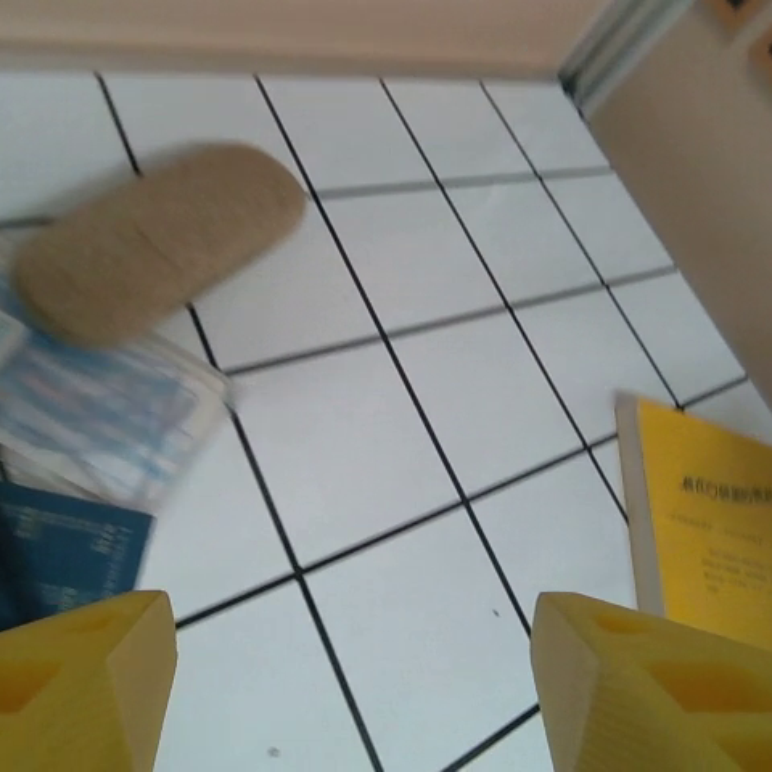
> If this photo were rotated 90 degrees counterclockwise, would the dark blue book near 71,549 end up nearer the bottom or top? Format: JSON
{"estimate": "bottom"}
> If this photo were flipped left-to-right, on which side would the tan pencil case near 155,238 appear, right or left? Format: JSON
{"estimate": "right"}
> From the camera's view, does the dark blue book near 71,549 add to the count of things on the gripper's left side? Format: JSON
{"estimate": "yes"}
